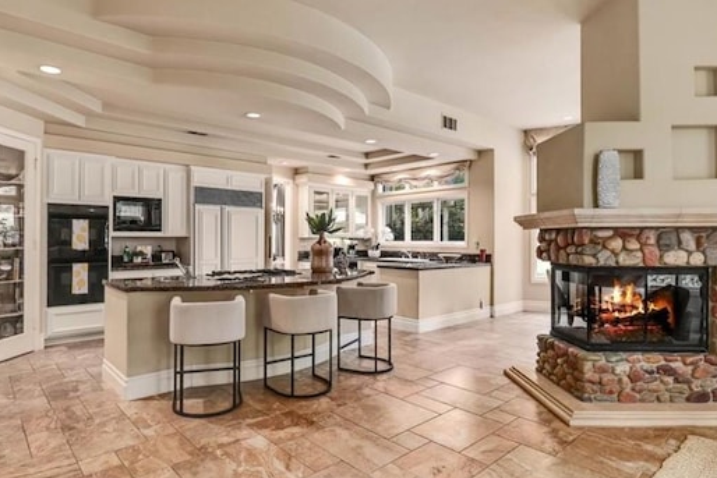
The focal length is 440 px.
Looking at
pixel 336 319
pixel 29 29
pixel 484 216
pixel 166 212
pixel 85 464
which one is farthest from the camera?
pixel 484 216

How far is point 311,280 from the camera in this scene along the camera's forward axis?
397 centimetres

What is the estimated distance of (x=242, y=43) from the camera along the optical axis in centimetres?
346

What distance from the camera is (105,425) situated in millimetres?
2888

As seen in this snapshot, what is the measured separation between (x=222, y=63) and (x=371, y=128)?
7.92 ft

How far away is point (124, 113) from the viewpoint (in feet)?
16.2

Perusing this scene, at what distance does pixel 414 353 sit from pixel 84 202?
430 cm

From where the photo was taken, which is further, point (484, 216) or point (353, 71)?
point (484, 216)

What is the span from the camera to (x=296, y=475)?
2.35m

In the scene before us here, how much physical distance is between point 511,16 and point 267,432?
377 centimetres

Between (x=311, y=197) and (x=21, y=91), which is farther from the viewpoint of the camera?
(x=311, y=197)

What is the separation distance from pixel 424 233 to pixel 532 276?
1.97 meters

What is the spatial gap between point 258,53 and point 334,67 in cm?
69

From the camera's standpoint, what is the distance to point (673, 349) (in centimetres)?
339

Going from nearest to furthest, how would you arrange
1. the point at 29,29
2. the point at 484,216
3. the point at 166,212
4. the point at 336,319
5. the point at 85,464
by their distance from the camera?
1. the point at 85,464
2. the point at 29,29
3. the point at 336,319
4. the point at 166,212
5. the point at 484,216

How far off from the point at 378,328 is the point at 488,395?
2.54 metres

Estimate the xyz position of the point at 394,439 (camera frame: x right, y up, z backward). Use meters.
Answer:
(0.22, -1.29, -2.82)

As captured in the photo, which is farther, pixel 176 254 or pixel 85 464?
pixel 176 254

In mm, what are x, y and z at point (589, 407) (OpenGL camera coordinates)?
(1634, -1204, -3218)

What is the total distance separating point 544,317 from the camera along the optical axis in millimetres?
7197

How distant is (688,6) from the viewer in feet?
11.1

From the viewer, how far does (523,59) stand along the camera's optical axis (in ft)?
15.4

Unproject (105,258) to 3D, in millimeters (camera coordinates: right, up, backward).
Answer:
(-3110, -241, -5226)
